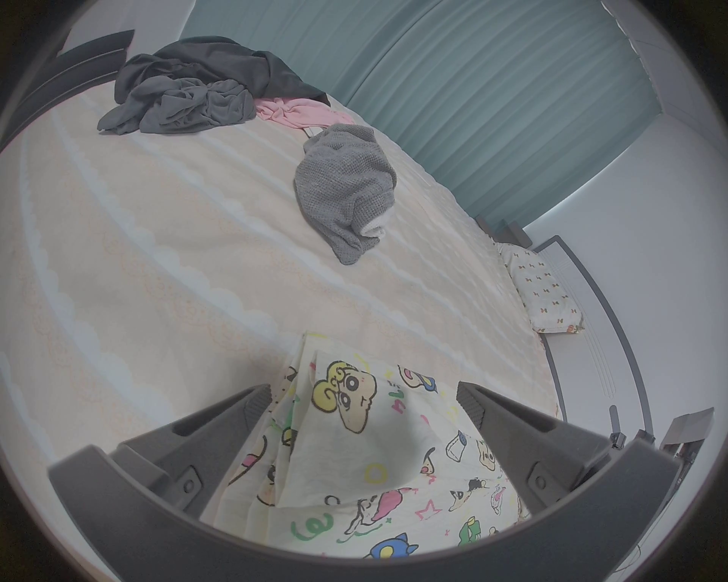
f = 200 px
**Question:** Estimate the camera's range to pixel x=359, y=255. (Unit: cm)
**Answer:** approximately 21.6 cm

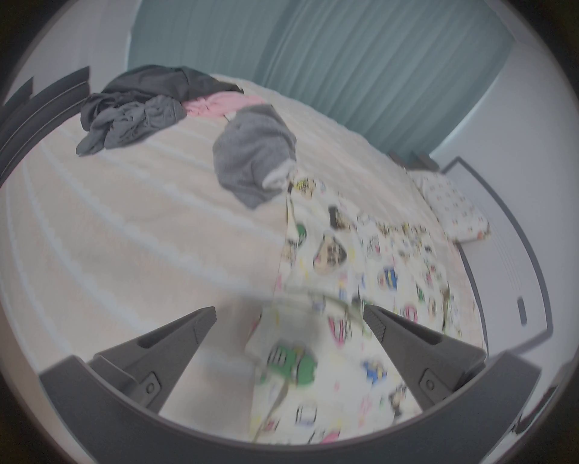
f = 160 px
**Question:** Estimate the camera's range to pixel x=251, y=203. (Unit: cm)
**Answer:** approximately 21.6 cm

